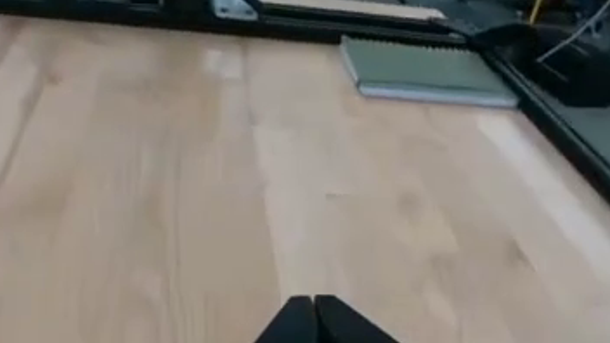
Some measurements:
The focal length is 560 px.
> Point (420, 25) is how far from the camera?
Point (420, 25) lies at roughly 749 millimetres from the camera.
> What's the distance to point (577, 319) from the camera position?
Point (577, 319) lies at roughly 364 millimetres from the camera.
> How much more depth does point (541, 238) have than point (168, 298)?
From the viewpoint, point (541, 238) is farther than point (168, 298) by approximately 120 millimetres.
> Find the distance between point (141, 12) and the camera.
Looking through the camera, point (141, 12) is about 631 millimetres away.
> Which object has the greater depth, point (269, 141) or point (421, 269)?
Checking point (269, 141) against point (421, 269), the farther from the camera turns out to be point (269, 141).
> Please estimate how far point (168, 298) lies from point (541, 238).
Measured point to point, point (168, 298) and point (541, 238) are 282 millimetres apart.
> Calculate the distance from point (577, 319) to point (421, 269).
As the crow flies, point (577, 319) to point (421, 269) is 101 millimetres.
